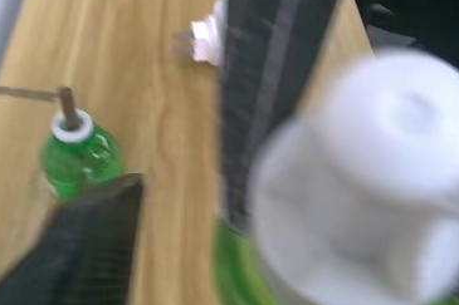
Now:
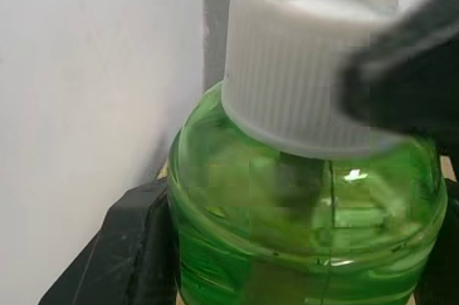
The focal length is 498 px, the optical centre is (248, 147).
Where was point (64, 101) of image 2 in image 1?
out of view
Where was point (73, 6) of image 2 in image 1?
out of view
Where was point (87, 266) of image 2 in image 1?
on the gripper
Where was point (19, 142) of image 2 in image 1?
out of view
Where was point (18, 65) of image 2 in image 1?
out of view
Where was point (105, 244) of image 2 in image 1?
on the gripper
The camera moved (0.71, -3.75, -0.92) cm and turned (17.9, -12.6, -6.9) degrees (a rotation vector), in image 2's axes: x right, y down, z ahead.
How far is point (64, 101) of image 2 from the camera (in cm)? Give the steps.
In image 1: out of view, so can't triangulate
Depth by eye ≈ 31.9 cm
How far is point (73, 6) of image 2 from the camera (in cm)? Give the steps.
In image 1: out of view, so can't triangulate
Depth by eye ≈ 32.1 cm
